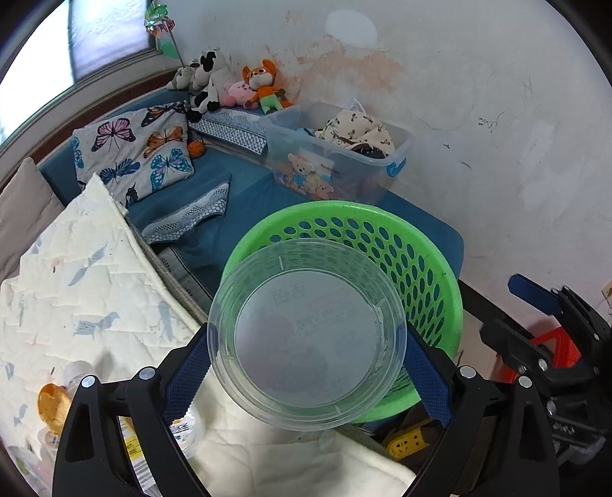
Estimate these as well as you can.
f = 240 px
So how far away from us is point 289,270 in this picture?
A. 11.9 centimeters
B. 21.4 centimeters
A
I'm trying to tell which is farther from the camera, point 332,295 or point 214,137.
A. point 214,137
B. point 332,295
A
Camera-to-point 239,95 range?
A. 386.4 centimeters
B. 177.4 centimeters
C. 37.4 centimeters
D. 81.5 centimeters
D
From where the camera is, is point 331,347 the more distant one compared to point 321,221?
A. Yes
B. No
B
what is distance of point 182,407 to the camera
A. 4.2 centimeters
B. 6.6 centimeters
B
What distance separates point 182,407 from point 239,95?
A. 196.6 centimeters
B. 110.5 centimeters
C. 349.6 centimeters
B
